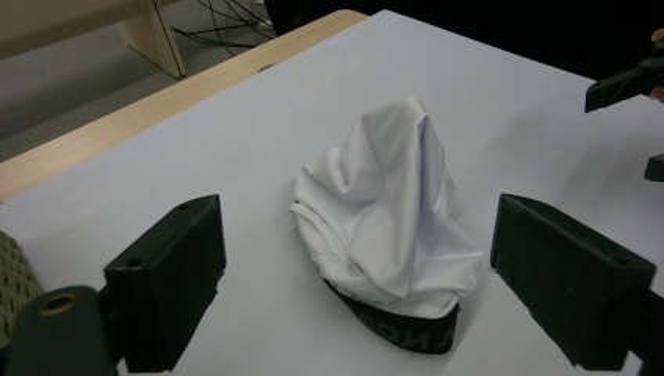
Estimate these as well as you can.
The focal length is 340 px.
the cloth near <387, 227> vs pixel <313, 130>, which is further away Pixel <313, 130>.
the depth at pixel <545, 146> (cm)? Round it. 38 cm.
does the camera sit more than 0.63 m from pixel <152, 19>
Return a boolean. True
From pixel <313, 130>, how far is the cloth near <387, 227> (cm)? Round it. 21 cm.
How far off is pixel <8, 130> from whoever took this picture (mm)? 1496 mm.
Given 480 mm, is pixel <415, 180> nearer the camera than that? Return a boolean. True
